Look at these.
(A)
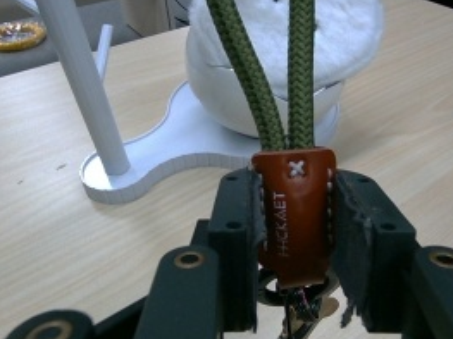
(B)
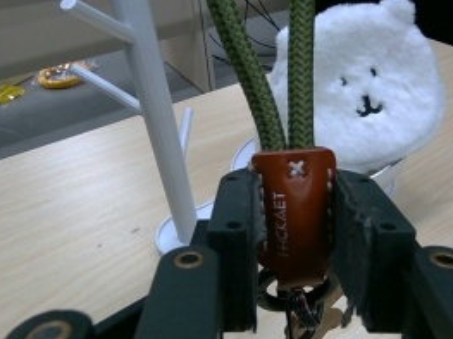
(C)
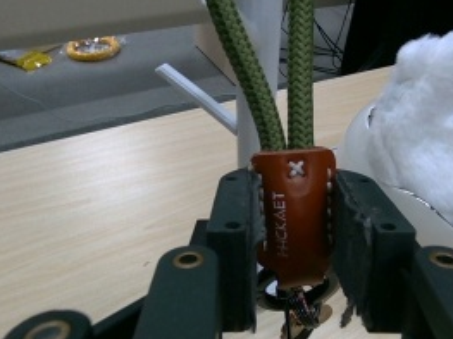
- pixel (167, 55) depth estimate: 2107 mm.
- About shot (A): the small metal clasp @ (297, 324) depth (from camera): 114 mm.
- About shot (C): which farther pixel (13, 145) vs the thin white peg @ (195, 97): Pixel (13, 145).
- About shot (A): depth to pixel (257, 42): 265 mm.
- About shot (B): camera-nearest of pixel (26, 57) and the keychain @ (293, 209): The keychain @ (293, 209).
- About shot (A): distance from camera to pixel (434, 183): 296 mm.
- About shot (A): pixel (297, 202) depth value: 99 mm.
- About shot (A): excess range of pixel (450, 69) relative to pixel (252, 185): 339 mm.
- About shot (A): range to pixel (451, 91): 399 mm.
